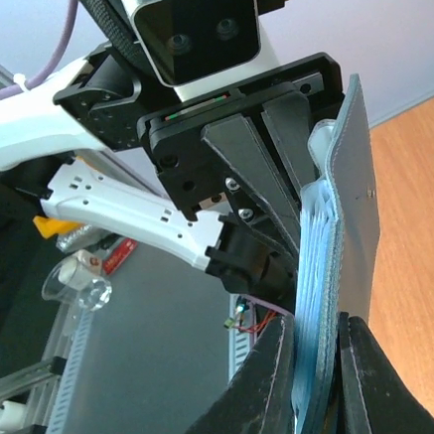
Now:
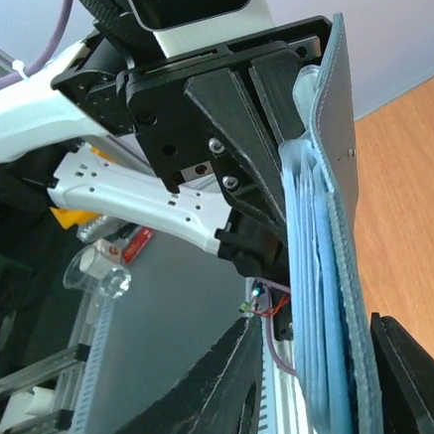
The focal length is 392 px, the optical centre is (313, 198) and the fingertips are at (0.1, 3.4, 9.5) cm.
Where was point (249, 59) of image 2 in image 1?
[261, 102]
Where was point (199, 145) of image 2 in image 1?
[215, 181]
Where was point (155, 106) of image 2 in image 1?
[177, 151]
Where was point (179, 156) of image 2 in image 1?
[197, 190]
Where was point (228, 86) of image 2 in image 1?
[243, 132]
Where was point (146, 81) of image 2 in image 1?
[168, 129]
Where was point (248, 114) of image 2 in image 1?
[263, 158]
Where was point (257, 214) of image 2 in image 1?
[273, 244]
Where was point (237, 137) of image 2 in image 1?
[254, 181]
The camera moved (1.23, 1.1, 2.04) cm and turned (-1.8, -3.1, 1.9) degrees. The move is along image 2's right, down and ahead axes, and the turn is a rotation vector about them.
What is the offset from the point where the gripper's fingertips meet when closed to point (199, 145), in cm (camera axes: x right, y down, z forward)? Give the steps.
In image 1: (215, 181)
Lens distortion: small
With the camera's turn undone = (215, 181) rotated by (1.8, 3.1, -1.9) degrees = (236, 172)
Parallax in x = 236 - 199 = 37 px
Pixels from centre = 236 - 313 = -77 px
Depth = (focal length * move right - pixels from centre * move ahead) / parallax = (392 * 1.23 - (-77) * 2.04) / 37 = (482.16 - (-157.08)) / 37 = 639.24 / 37 = 17.3 cm
Right of the camera = (x - centre x) * depth / focal length = (199 - 313) * 17.3 / 392 = -5.0 cm
Down from the camera = (y - centre y) * depth / focal length = (145 - 198) * 17.3 / 392 = -2.3 cm
Offset = (right, down, depth) - fingertips = (-5.0, -2.3, 17.3) - (0.1, 3.4, 9.5) = (-5.1, -5.7, 7.8) cm
Would closing now pinch that exact spot? no
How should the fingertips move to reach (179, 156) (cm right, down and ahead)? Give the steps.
In image 1: (197, 190)
Lens distortion: small
With the camera's turn undone = (197, 190) rotated by (1.8, 3.1, -1.9) degrees = (219, 181)
Parallax in x = 219 - 179 = 40 px
Pixels from centre = 219 - 313 = -94 px
Depth = (focal length * move right - pixels from centre * move ahead) / parallax = (392 * 1.23 - (-94) * 2.04) / 40 = (482.16 - (-191.76)) / 40 = 673.92 / 40 = 16.8 cm
Right of the camera = (x - centre x) * depth / focal length = (179 - 313) * 16.8 / 392 = -5.7 cm
Down from the camera = (y - centre y) * depth / focal length = (156 - 198) * 16.8 / 392 = -1.8 cm
Offset = (right, down, depth) - fingertips = (-5.7, -1.8, 16.8) - (0.1, 3.4, 9.5) = (-5.8, -5.2, 7.3) cm
Would closing now pinch that exact spot? no
